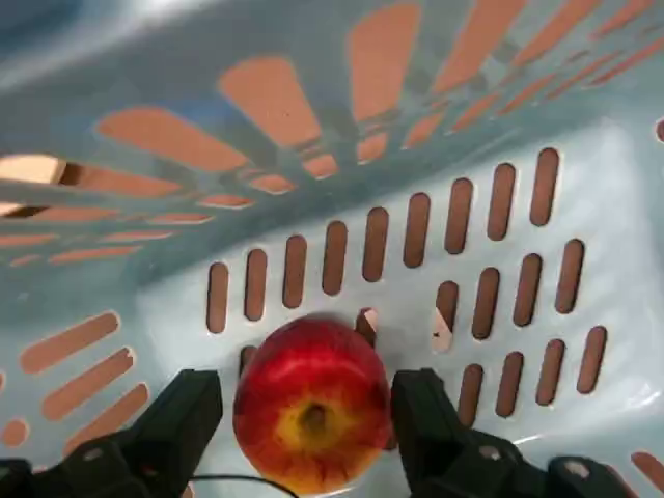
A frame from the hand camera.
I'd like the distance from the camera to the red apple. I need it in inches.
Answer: 6 in.
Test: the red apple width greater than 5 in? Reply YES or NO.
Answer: NO.
